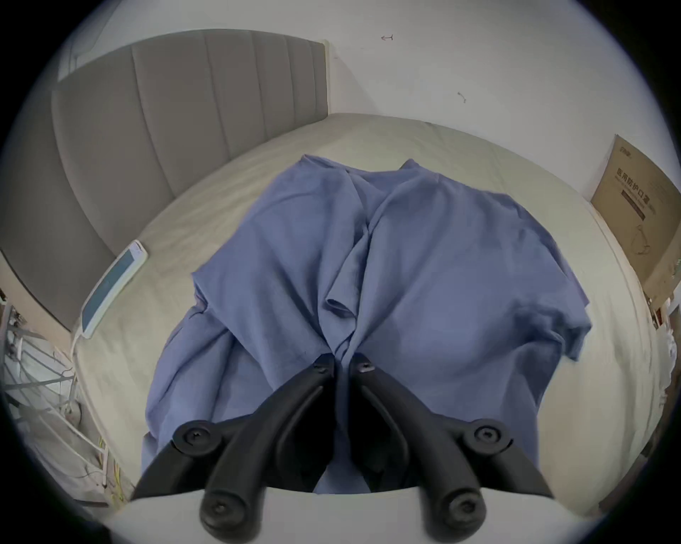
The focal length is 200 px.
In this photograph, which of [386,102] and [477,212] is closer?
[477,212]

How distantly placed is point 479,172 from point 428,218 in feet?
0.93

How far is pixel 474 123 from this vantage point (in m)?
0.59

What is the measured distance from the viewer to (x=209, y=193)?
0.28 m

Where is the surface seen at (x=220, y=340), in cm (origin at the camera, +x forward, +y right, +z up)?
(12.0, -8.4, -4.8)

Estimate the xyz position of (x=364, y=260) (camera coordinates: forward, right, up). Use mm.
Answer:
(154, 18, 10)

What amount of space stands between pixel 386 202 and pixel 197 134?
393 millimetres

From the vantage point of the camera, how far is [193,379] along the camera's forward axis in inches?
3.95

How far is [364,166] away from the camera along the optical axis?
29.3 centimetres

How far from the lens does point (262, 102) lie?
37.9 centimetres

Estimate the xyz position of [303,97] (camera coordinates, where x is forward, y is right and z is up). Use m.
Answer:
(0.520, -0.128, 0.611)

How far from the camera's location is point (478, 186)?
26.9cm

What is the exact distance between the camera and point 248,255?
6.14 inches

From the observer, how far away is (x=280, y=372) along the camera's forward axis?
4.13 inches

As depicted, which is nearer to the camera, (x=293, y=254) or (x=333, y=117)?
(x=293, y=254)

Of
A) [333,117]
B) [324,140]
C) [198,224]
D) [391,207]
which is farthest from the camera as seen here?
[333,117]

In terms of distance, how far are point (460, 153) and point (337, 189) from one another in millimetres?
408

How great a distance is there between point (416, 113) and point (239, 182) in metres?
0.84

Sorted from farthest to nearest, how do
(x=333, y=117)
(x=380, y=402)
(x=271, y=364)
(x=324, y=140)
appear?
1. (x=333, y=117)
2. (x=324, y=140)
3. (x=271, y=364)
4. (x=380, y=402)

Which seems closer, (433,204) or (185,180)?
(433,204)

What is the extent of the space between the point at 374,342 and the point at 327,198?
0.15 meters

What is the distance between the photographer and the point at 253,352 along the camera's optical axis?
11.5cm

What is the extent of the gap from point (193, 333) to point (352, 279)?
4.82 inches
